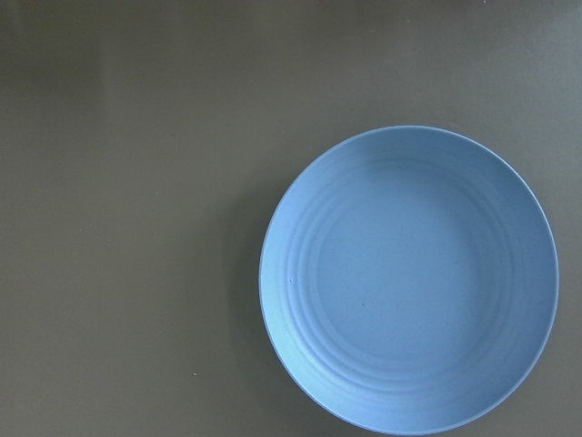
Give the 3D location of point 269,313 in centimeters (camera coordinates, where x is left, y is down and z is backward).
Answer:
(1.6, 6.7, -30.7)

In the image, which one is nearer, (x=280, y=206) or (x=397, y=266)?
(x=280, y=206)

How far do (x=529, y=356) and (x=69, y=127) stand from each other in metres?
0.389

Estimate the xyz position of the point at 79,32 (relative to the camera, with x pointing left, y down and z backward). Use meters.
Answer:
(0.161, -0.144, -0.321)

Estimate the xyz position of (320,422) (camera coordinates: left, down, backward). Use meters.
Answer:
(-0.022, 0.156, -0.327)

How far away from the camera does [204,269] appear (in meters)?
0.323

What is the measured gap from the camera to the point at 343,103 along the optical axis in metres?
0.336

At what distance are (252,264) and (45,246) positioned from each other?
154mm

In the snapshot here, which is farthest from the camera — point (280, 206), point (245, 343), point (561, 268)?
point (561, 268)

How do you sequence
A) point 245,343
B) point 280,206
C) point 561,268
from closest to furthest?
point 280,206 → point 245,343 → point 561,268

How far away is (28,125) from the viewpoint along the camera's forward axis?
31.6cm

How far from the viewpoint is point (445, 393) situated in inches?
12.76

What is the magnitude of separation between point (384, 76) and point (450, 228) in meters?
0.133

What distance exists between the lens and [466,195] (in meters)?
0.335

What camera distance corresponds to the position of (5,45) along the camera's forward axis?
0.316 m

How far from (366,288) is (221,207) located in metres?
0.129

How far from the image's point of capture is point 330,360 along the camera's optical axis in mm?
322

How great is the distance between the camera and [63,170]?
31.7cm

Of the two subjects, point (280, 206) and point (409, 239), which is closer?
point (280, 206)

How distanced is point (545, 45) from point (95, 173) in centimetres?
37.7

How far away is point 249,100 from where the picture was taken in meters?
0.330

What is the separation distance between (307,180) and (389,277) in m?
0.101
